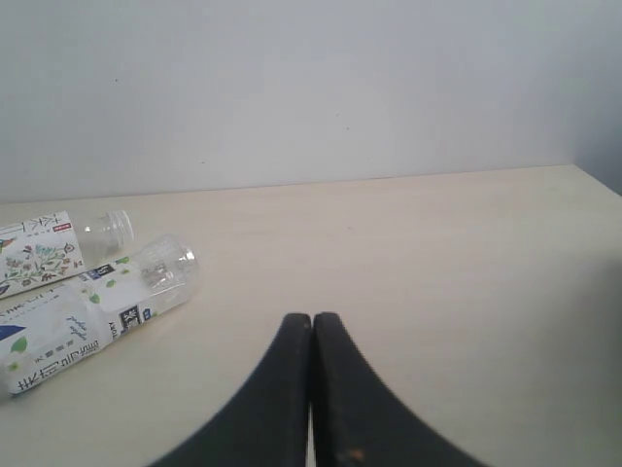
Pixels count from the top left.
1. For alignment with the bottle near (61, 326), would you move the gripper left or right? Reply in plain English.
It's left for the bottle near (61, 326).
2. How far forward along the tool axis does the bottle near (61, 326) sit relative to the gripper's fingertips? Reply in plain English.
Still 0.203 m.
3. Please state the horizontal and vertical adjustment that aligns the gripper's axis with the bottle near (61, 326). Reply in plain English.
Go 0.178 m to the left and 0.126 m down.
